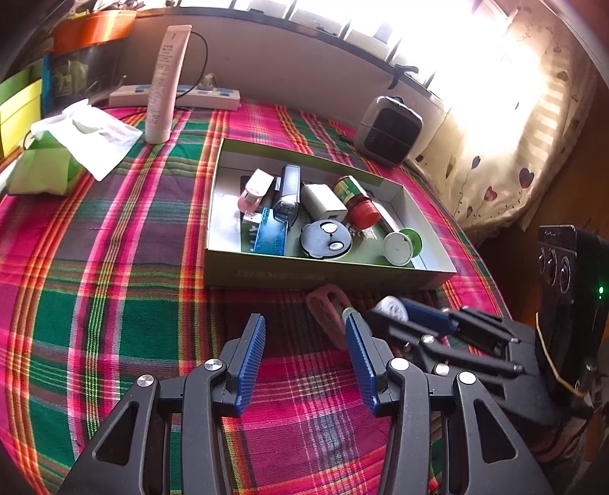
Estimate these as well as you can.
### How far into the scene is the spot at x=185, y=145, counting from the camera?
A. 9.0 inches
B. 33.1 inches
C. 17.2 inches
A.

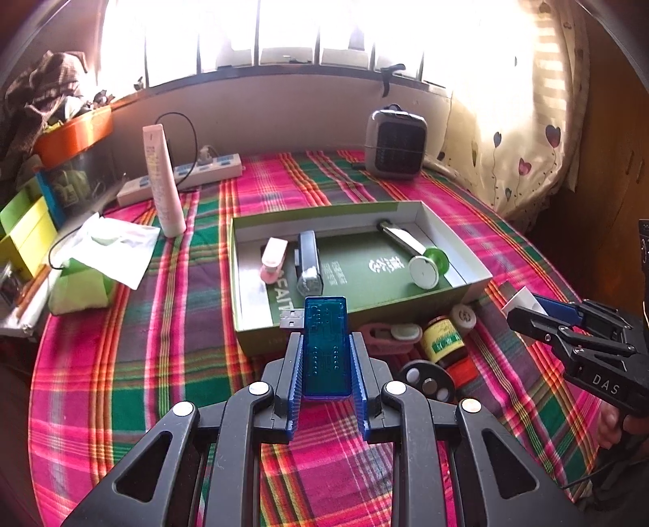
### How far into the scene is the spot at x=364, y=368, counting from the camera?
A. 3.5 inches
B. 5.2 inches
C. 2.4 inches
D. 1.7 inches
A.

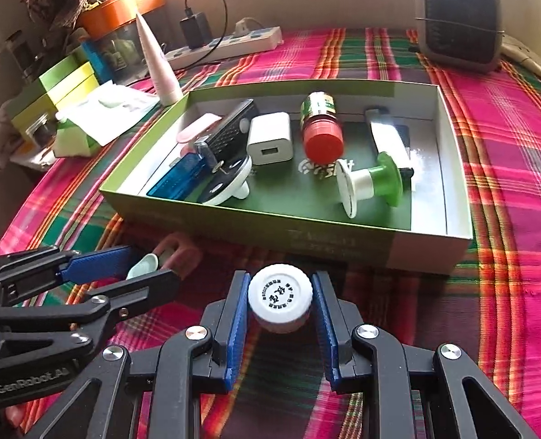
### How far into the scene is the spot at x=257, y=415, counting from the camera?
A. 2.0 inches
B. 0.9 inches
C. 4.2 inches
C.

